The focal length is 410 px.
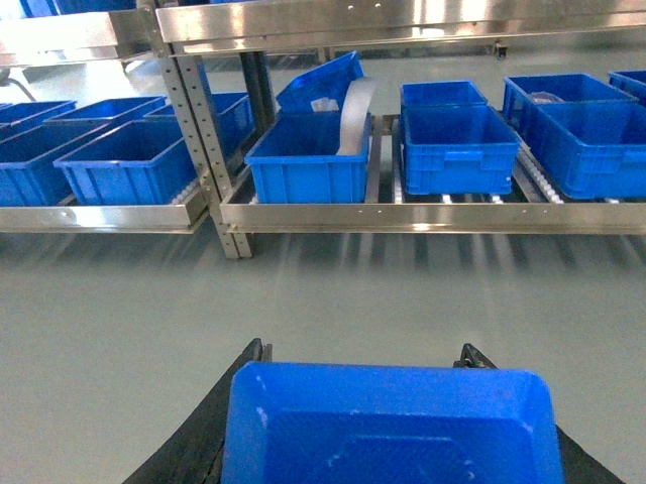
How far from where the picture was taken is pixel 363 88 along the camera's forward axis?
4.901ft

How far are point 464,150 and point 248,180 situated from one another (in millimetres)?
728

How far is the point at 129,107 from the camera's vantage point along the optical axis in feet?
7.06

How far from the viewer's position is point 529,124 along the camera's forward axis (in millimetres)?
1535

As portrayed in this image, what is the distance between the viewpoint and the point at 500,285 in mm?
1428

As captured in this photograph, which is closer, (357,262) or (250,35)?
(250,35)

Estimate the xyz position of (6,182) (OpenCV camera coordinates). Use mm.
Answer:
(-1115, -240, 1384)

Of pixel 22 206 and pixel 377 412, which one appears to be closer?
pixel 377 412

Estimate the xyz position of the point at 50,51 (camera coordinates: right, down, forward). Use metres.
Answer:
(-0.711, -0.507, 1.021)

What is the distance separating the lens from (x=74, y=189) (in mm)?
1358

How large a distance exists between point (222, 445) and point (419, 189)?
1265 mm

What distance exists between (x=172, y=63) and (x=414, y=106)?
33.97 inches

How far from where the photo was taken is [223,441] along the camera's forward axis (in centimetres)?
6.8

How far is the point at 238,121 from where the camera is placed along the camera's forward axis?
1.84 metres

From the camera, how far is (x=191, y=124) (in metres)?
1.24

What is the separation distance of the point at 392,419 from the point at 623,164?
1350mm

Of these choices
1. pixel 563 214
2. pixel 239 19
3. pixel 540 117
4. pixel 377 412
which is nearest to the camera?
pixel 377 412

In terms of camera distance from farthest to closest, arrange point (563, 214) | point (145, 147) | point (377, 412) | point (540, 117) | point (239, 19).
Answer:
1. point (145, 147)
2. point (540, 117)
3. point (563, 214)
4. point (239, 19)
5. point (377, 412)

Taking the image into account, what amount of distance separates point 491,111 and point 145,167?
1187 millimetres

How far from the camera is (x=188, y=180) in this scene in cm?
148.0

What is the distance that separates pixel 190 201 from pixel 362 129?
616 mm

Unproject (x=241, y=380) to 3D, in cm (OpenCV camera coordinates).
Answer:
(-1.5, 2.1, 6.7)

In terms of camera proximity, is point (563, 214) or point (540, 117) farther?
point (540, 117)
